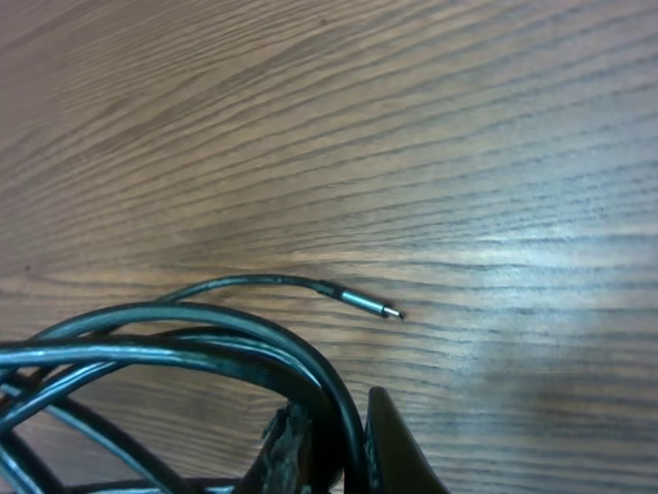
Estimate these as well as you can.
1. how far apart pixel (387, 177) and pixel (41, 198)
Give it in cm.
About 28.6 centimetres
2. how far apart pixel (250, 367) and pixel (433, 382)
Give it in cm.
About 12.5 centimetres
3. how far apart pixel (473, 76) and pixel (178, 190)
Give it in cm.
About 18.4 centimetres
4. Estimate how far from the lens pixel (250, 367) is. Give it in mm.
About 88 millimetres
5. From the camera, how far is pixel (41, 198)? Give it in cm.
About 35.5 centimetres
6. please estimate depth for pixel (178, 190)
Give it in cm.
About 28.2 centimetres
